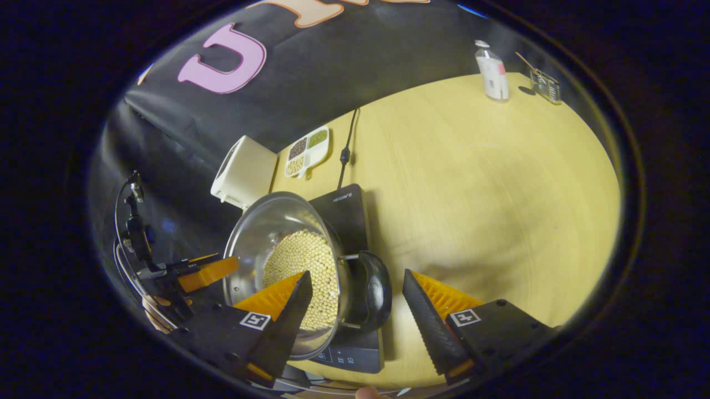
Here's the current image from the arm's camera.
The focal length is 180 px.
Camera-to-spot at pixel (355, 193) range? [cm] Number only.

26.0

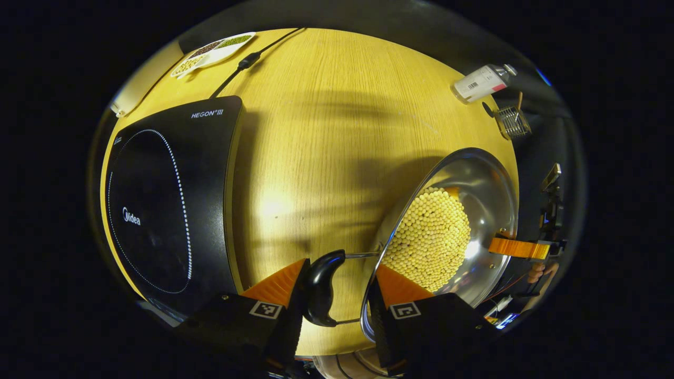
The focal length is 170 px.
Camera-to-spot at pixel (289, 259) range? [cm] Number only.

15.3

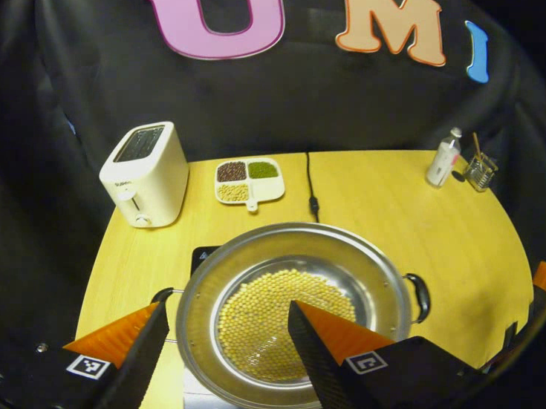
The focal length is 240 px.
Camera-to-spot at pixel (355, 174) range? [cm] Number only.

55.2

